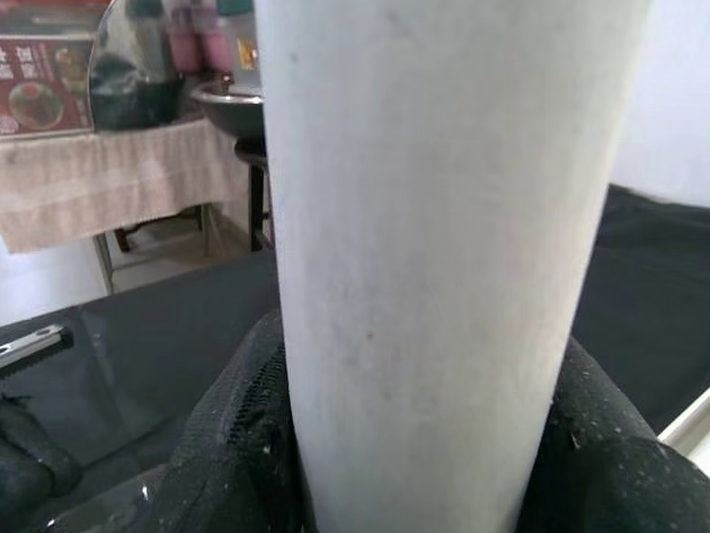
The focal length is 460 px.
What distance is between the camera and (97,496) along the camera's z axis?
22.9 centimetres

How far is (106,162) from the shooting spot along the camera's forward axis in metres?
0.858

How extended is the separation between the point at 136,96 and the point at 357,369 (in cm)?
96.0

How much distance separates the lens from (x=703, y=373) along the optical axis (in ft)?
1.138

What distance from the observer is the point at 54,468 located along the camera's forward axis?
0.156 m

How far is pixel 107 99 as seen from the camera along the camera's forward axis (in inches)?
32.68

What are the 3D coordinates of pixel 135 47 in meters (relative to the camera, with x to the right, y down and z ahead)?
(-0.401, -0.400, 0.824)

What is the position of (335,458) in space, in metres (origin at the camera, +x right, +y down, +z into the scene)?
(-0.003, 0.024, 0.058)

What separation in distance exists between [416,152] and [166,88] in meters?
0.969

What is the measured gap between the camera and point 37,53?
76.1cm

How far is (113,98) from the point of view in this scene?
2.738 ft

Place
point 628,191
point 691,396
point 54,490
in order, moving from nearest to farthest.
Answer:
point 54,490, point 691,396, point 628,191

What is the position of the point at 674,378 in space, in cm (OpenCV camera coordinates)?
(23.8, 8.3, 33.9)

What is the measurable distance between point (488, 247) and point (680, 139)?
69.2 centimetres

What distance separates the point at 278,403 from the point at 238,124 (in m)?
0.799

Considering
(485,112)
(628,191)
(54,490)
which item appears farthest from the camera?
(628,191)

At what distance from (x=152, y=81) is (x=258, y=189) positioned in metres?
0.279

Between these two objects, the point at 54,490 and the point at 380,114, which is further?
the point at 54,490

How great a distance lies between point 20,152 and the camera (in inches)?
30.86

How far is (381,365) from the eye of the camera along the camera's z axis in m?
0.052

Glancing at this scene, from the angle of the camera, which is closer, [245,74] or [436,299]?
[436,299]

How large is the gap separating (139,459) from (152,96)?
2.632 ft

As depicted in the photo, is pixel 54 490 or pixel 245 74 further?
pixel 245 74
